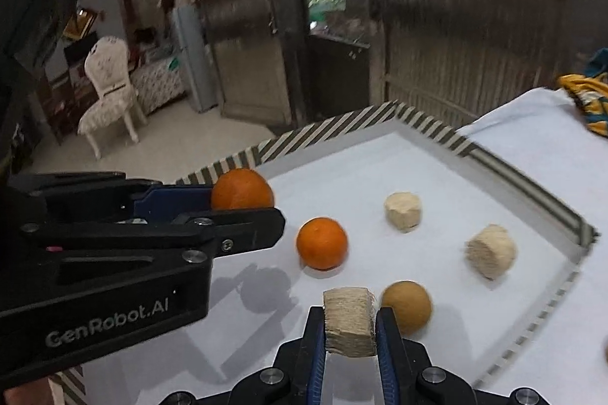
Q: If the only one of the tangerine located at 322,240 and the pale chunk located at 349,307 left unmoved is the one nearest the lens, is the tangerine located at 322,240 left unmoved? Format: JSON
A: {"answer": "no"}
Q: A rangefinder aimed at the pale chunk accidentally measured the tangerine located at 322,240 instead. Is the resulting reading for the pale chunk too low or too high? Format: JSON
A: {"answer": "too high"}
